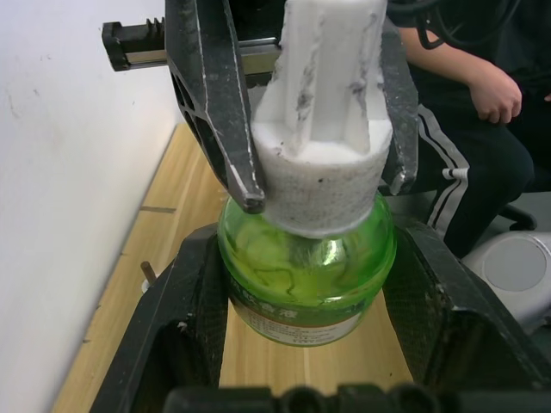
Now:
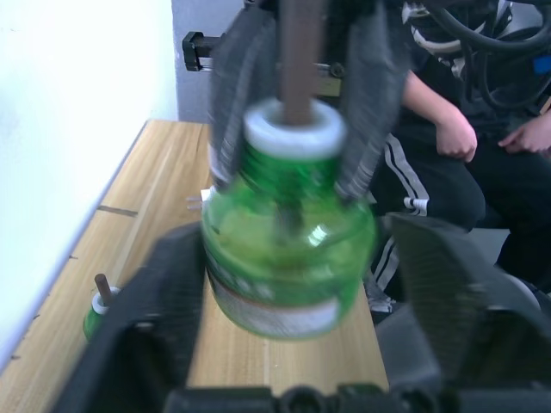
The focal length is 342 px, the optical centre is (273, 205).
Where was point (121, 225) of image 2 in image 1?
[163, 221]
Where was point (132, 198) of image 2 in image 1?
[169, 196]
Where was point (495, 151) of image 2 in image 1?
[541, 107]
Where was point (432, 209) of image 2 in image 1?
[473, 178]
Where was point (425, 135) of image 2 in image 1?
[459, 100]
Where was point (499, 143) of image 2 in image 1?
[546, 98]
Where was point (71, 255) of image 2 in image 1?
[121, 252]
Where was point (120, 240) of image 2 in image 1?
[163, 235]
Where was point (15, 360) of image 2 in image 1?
[86, 343]
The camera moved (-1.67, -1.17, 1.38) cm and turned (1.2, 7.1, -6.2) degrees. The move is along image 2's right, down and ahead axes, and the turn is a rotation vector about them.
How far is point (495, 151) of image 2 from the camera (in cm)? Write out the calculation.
Match in image 1: (541, 107)
Lens distortion: small
With the camera's turn undone = (541, 107) rotated by (-1.2, -7.1, 6.2) degrees = (485, 147)
Disparity in x = 485 − 495 = -10 px
Pixels from centre = 485 − 273 = 212 px
Depth = (focal length × move right − pixels from centre × move ahead) / disparity = (342 × (-1.67) − 212 × 1.38) / (-10) = (-571.14 − 292.56) / (-10) = -863.7 / (-10) = 86.4 cm
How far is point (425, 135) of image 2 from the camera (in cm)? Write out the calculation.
Match in image 1: (459, 100)
Lens distortion: small
With the camera's turn undone = (459, 100) rotated by (-1.2, -7.1, 6.2) degrees = (416, 131)
Disparity in x = 416 − 425 = -9 px, too small to triangulate
Estimated depth ≈ 85.6 cm
